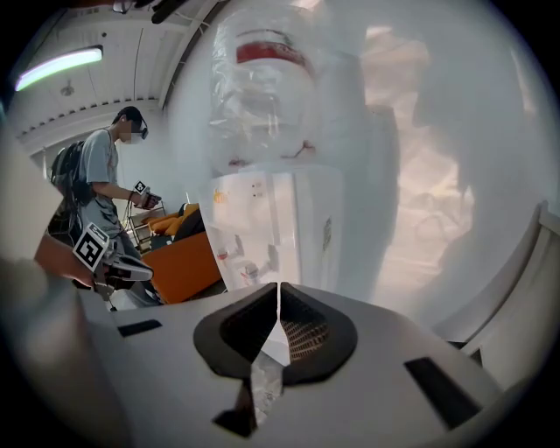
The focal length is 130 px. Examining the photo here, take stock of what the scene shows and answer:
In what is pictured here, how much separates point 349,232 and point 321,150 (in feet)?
0.984

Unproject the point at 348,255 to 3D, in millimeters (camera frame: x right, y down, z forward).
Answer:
(257, 132, 465)

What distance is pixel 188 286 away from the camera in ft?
2.427

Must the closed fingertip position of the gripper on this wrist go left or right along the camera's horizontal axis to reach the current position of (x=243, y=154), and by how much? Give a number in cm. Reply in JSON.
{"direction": "left", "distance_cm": 8.9}

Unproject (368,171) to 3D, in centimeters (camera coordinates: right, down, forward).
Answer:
(26.8, -15.1, 34.9)

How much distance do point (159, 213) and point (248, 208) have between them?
285.6cm

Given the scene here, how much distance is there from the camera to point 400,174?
0.975 feet

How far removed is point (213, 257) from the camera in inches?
34.22

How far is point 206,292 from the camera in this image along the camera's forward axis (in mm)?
842

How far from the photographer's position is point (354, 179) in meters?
0.381

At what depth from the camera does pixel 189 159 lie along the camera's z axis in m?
1.295

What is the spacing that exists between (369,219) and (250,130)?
1.404 ft

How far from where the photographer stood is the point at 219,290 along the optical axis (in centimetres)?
89.0

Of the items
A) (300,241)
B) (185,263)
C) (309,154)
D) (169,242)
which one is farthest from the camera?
(169,242)

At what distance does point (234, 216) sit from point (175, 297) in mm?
930

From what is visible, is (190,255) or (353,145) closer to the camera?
(353,145)

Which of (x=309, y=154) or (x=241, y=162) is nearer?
(x=309, y=154)

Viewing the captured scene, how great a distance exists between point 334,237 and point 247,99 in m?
0.372

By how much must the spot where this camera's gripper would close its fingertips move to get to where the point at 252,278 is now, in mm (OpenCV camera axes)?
(-43, 48, 113)

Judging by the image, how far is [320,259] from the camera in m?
0.245

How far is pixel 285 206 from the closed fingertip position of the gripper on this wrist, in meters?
0.086

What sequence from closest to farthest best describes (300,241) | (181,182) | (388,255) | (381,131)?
1. (300,241)
2. (381,131)
3. (388,255)
4. (181,182)

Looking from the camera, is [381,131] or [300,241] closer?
[300,241]

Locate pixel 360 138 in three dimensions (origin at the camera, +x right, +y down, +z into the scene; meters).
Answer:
(0.245, -0.254, 0.332)

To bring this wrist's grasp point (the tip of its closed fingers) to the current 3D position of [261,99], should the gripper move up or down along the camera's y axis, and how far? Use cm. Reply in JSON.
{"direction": "up", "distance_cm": 29.4}

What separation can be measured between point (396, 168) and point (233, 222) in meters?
0.454

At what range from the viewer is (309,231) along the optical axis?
189 millimetres
